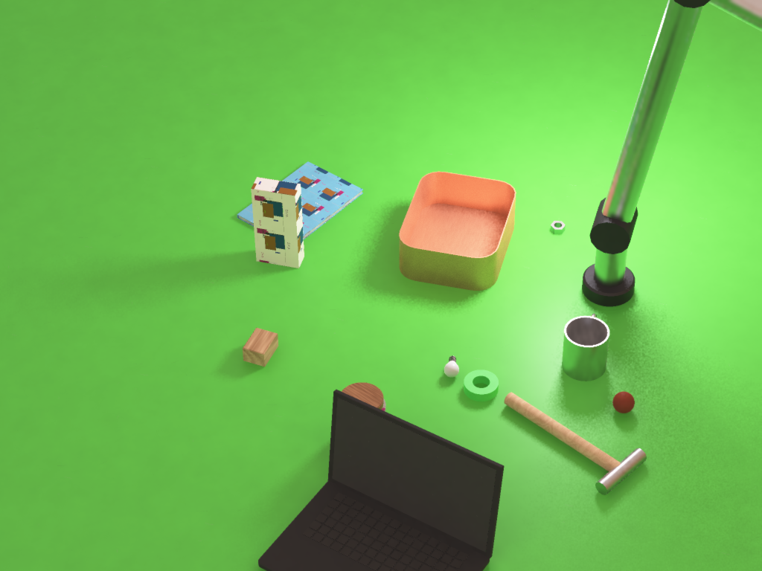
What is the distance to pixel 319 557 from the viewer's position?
124.48 inches

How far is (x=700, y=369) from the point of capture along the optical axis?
350.0 centimetres

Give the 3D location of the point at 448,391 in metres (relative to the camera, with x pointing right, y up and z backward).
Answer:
(0.124, -0.195, -3.465)

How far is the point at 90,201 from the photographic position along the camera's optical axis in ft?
12.740

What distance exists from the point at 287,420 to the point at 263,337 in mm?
192

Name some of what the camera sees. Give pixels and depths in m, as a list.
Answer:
- nut [557,227]: 3.784 m

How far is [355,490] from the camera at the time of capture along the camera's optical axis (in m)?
3.263

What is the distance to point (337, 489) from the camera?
128.88 inches

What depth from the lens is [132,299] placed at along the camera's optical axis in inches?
144.08

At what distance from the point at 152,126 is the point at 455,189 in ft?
2.311

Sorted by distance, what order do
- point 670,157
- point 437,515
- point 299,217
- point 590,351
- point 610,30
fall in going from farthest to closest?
1. point 610,30
2. point 670,157
3. point 299,217
4. point 590,351
5. point 437,515

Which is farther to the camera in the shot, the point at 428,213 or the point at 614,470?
the point at 428,213

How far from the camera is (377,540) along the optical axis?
3187mm

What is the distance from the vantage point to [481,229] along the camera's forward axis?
3800 millimetres

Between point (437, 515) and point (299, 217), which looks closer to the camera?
point (437, 515)

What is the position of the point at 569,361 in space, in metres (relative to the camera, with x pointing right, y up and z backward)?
(0.347, -0.140, -3.466)

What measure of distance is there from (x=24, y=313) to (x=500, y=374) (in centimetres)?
92.6

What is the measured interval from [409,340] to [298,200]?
0.347 m
